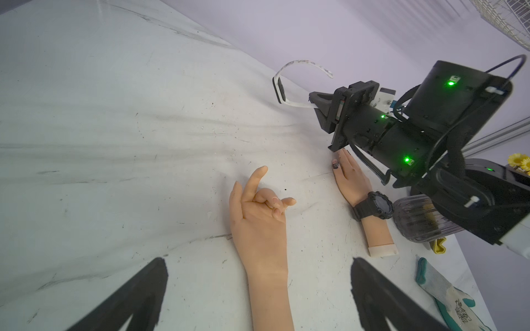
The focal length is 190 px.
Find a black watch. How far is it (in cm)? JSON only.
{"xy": [376, 206], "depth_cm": 35.6}
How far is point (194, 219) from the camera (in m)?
0.250
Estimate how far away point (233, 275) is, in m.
0.242
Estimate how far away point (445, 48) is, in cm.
46.0
